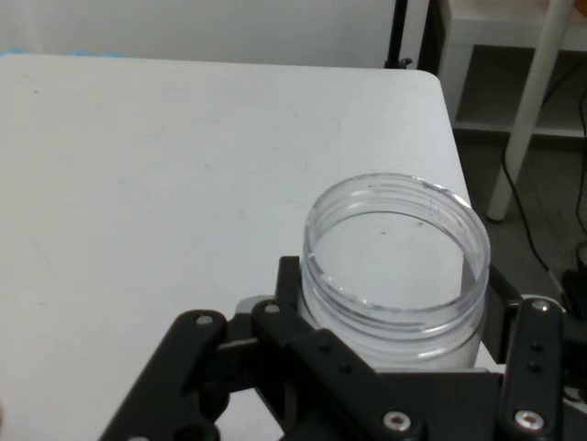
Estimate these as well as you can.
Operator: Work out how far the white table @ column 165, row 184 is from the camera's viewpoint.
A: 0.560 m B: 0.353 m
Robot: A
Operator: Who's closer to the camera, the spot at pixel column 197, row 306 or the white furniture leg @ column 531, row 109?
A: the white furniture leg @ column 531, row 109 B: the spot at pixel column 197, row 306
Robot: B
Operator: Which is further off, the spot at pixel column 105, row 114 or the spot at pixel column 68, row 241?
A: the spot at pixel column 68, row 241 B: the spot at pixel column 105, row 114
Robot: B
